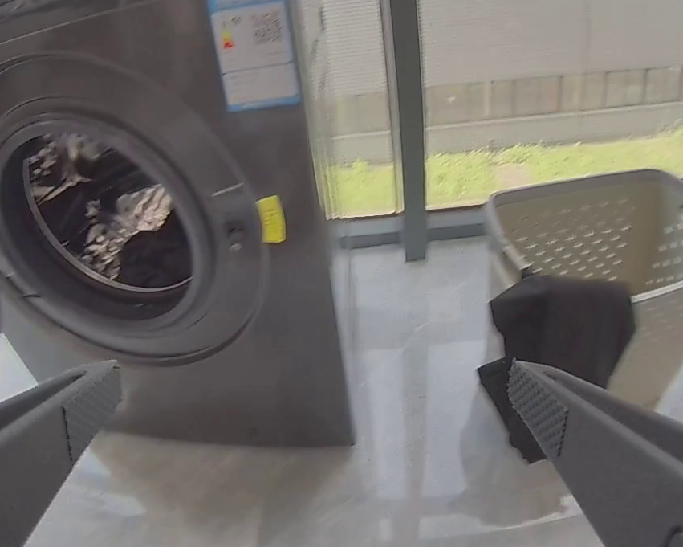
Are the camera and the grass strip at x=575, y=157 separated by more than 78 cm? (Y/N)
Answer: Y
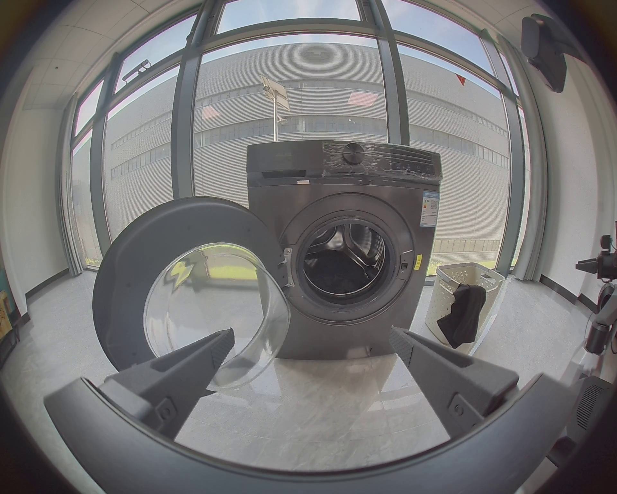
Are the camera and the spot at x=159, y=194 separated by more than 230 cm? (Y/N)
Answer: N
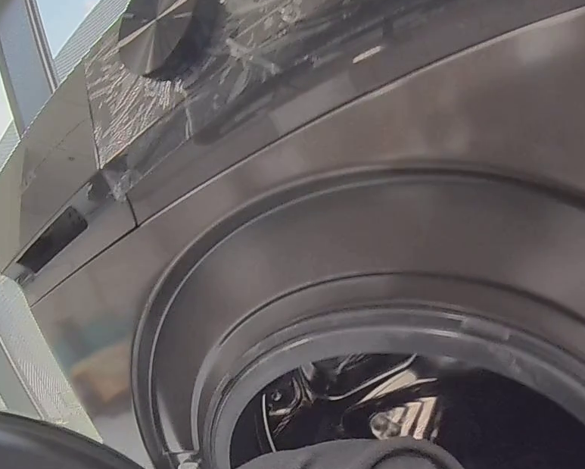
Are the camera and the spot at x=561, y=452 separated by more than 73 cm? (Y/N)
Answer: N
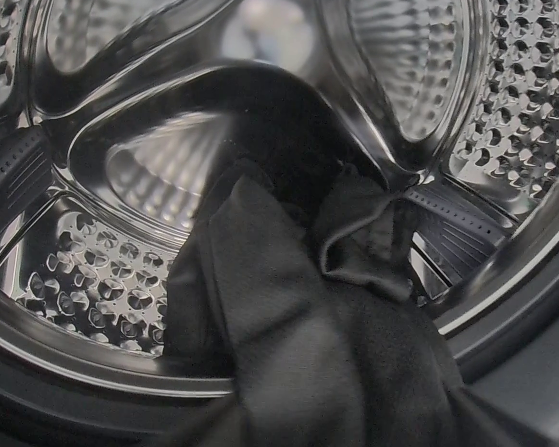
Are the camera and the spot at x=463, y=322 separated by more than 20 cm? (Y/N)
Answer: N
